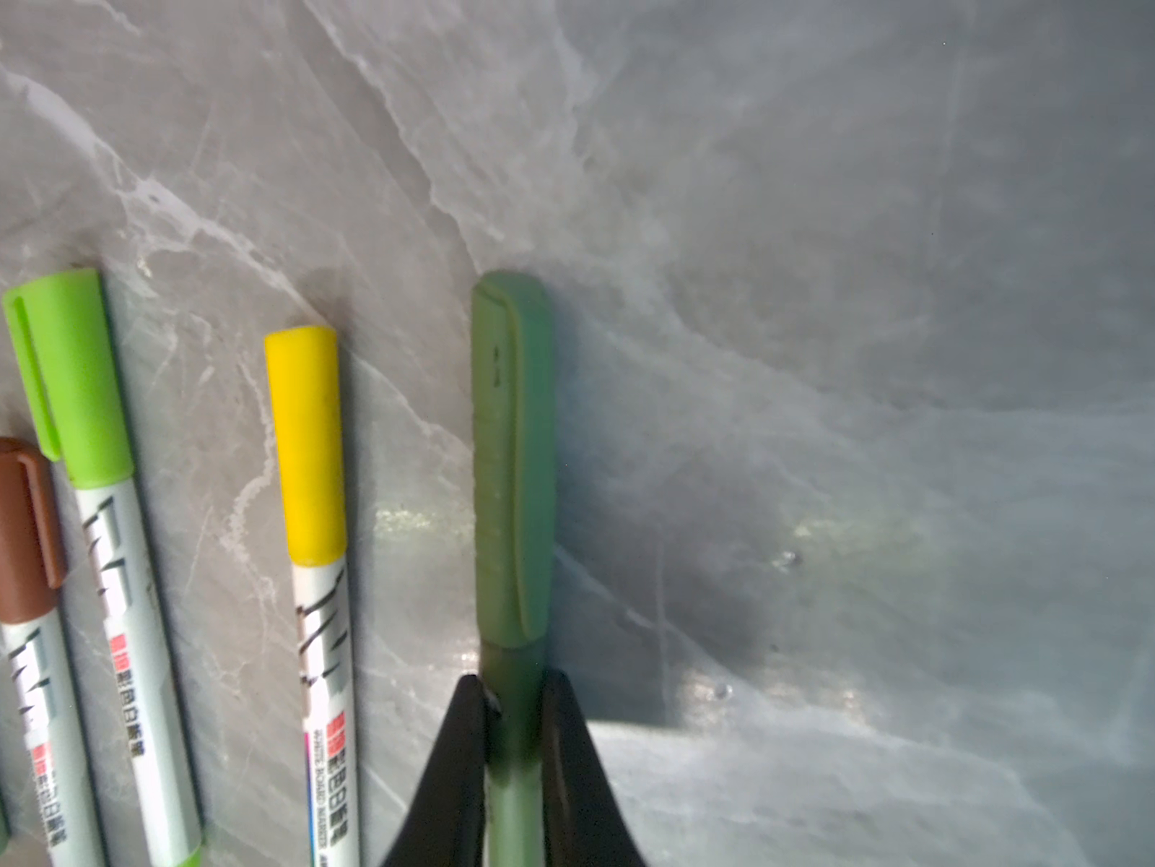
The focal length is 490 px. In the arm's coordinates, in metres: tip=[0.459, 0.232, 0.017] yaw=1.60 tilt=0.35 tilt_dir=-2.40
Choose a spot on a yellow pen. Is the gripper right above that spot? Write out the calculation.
Yellow pen: pixel (302, 350)
Spot straight below the gripper: (518, 700)
Gap right in the image ≈ -0.038 m
Gap up in the image ≈ 0.063 m
Image right, in the arm's axes = (cos(yaw), sin(yaw)) = (cos(1.60), sin(1.60)) = (-0.029, 1.000)
Image up, in the arm's axes = (-sin(yaw), cos(yaw)) = (-1.000, -0.029)
Move = gap right * image right + gap up * image up = -0.038 * (-0.029, 1.000) + 0.063 * (-1.000, -0.029) = (-0.062, -0.040) m
New position = tip + move = (0.459, 0.232) + (-0.062, -0.040) = (0.397, 0.192) m
Length of the move = sqrt((-0.062)^2 + (-0.040)^2) = 0.074 m
Lined up (within 0.02 m)? 0.074 >= 0.02, so no
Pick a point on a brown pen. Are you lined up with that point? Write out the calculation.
Brown pen: pixel (8, 482)
Spot straight below the gripper: (518, 700)
Gap right in the image ≈ -0.122 m
Gap up in the image ≈ 0.033 m
Image right, in the arm's axes = (cos(yaw), sin(yaw)) = (cos(1.60), sin(1.60)) = (-0.029, 1.000)
Image up, in the arm's axes = (-sin(yaw), cos(yaw)) = (-1.000, -0.029)
Move = gap right * image right + gap up * image up = -0.122 * (-0.029, 1.000) + 0.033 * (-1.000, -0.029) = (-0.029, -0.123) m
New position = tip + move = (0.459, 0.232) + (-0.029, -0.123) = (0.430, 0.109) m
Length of the move = sqrt((-0.029)^2 + (-0.123)^2) = 0.126 m
Lined up (within 0.02 m)? 0.126 >= 0.02, so no
